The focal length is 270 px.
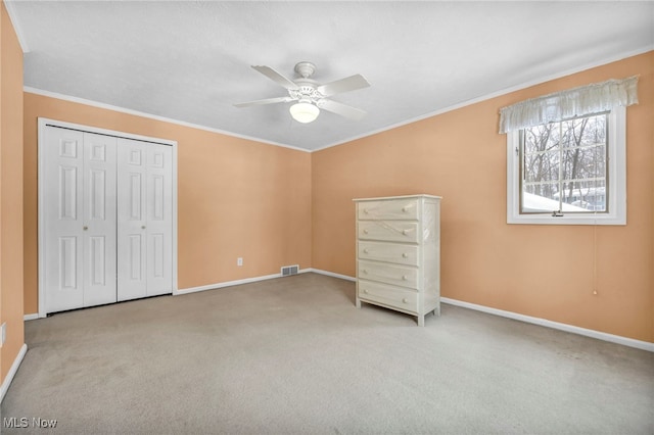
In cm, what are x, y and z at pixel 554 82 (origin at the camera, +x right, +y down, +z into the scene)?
(214, -127, 255)

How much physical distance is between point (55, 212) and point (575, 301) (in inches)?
207

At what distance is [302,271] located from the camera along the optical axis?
16.8ft

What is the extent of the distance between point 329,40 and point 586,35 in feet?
6.22

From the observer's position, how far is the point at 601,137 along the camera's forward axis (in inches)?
93.0

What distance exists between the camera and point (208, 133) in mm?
4023

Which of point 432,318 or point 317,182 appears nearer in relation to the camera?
point 432,318

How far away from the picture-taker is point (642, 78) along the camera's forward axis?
215cm

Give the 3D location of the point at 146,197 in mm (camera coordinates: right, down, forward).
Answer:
(-2335, -258, 3514)

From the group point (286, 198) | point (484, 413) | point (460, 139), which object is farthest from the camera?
point (286, 198)

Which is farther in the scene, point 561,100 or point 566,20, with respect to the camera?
point 561,100

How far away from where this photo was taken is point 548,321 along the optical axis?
2590mm

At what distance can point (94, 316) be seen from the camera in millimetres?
2895

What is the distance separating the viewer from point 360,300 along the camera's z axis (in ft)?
10.5

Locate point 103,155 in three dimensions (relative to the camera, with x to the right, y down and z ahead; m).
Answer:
(-2.65, -0.73, 3.22)

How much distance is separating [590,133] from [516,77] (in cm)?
82

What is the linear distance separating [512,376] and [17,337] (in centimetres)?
346

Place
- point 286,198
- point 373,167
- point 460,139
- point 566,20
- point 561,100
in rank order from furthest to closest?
point 286,198, point 373,167, point 460,139, point 561,100, point 566,20

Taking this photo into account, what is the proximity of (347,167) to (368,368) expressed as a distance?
329 cm

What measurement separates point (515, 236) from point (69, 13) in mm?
4085

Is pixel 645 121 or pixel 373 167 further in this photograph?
pixel 373 167

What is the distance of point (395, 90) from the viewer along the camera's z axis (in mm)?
2854

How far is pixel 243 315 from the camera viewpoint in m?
2.96
